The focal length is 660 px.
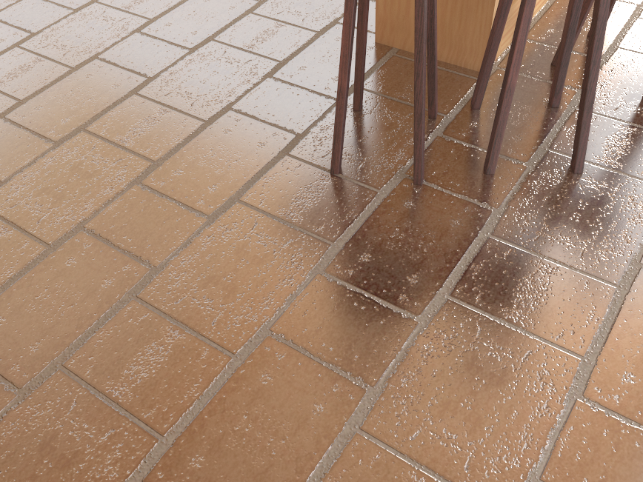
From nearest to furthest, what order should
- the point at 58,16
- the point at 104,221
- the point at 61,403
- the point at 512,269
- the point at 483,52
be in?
the point at 61,403 → the point at 512,269 → the point at 104,221 → the point at 483,52 → the point at 58,16

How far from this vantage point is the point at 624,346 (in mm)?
1855

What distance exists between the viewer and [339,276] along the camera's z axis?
2.07 m

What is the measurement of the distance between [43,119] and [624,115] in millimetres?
2346

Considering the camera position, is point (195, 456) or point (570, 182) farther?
point (570, 182)

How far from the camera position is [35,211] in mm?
2337

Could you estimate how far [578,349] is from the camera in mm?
1853

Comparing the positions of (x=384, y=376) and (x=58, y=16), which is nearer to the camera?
(x=384, y=376)

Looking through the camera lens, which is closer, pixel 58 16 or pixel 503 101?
pixel 503 101

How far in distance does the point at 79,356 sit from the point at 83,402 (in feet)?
0.52

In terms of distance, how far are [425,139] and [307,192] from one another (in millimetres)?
528

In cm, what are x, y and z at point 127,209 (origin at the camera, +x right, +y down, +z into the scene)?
(-69, -11, 232)

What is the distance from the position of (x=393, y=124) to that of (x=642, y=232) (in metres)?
0.98

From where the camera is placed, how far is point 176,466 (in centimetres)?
166

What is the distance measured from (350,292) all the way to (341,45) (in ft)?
2.57

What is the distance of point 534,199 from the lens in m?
2.27

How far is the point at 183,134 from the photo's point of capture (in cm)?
261

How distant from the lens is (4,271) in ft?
7.02

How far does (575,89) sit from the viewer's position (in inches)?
106

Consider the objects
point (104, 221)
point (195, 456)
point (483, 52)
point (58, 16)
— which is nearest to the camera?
point (195, 456)

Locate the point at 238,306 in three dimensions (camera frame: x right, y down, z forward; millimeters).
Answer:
(-253, 199, 2001)

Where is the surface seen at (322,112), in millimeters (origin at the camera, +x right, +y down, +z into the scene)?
(4, -525, 2674)

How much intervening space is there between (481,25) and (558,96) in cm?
43
